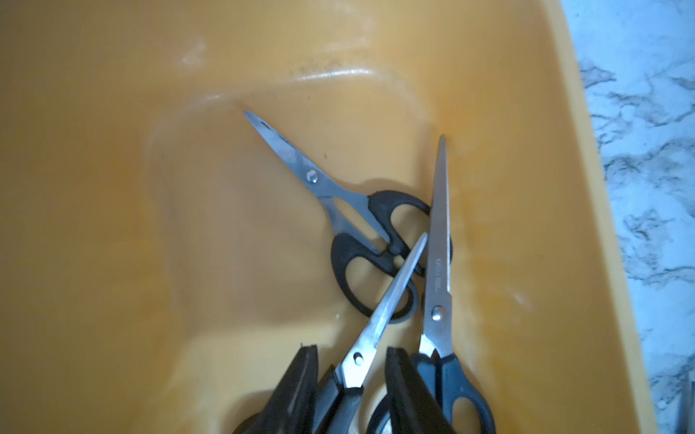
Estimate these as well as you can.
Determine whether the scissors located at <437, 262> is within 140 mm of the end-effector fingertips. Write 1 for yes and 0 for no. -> 1
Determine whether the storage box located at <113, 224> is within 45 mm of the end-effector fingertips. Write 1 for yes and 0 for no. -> 0
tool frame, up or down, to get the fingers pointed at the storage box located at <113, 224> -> up
